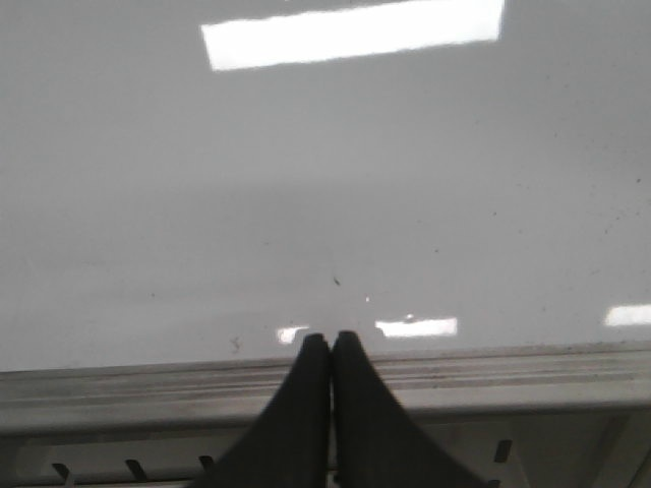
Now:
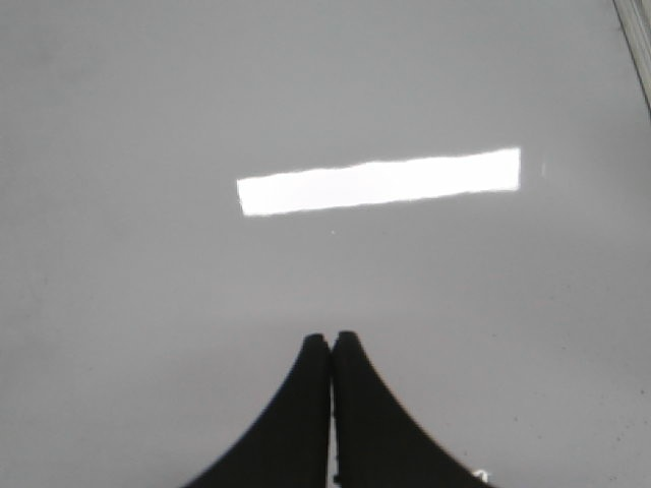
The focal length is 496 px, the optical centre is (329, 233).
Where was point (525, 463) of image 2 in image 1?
[504, 257]
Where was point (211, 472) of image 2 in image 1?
on the gripper
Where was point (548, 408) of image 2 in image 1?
[535, 200]
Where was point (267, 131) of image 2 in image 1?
out of view
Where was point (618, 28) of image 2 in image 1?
out of view
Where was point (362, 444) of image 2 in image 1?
on the gripper
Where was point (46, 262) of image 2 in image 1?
out of view
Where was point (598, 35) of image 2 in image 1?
out of view
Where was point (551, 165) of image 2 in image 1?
out of view
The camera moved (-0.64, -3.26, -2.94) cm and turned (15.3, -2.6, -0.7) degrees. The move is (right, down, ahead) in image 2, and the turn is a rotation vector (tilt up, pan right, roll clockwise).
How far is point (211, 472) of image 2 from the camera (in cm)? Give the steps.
In image 1: it moves with the camera, so can't triangulate
Depth ≈ 6.5 cm
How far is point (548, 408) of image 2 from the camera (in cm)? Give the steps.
In image 1: (535, 200)
Lens distortion: small
Corrected for the turn = (535, 200) rotated by (-15.3, 2.6, 0.7) degrees = (566, 337)
Disparity in y = 337 - 408 = -71 px
Pixels from centre = 337 - 233 = 104 px
Depth = (focal length · move down - pixels from centre · move ahead) / disparity = (496 · (-3.26) - 104 · (-2.94)) / (-71) = (-1616.96 - (-305.76)) / (-71) = -1311.2 / (-71) = 18.5 cm
